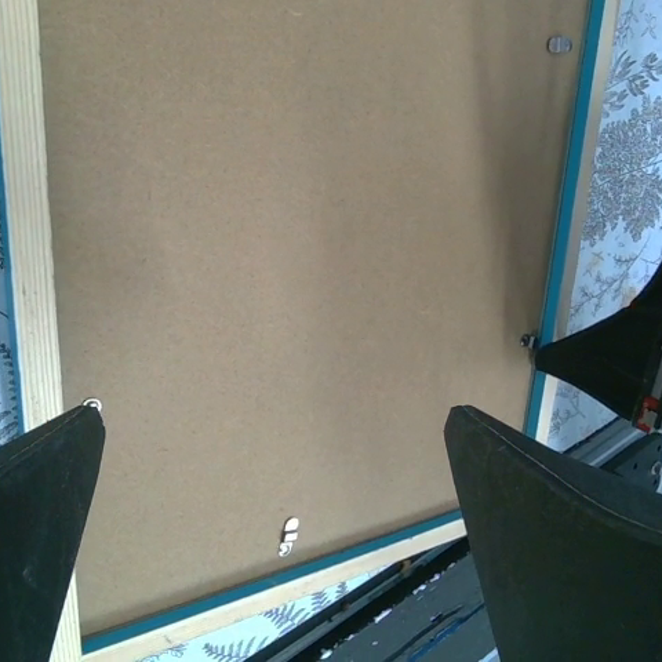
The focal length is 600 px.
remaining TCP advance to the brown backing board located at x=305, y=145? roughly 0.171 metres
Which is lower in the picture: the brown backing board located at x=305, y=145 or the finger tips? the finger tips
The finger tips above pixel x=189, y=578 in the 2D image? yes
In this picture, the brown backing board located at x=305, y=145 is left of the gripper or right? right
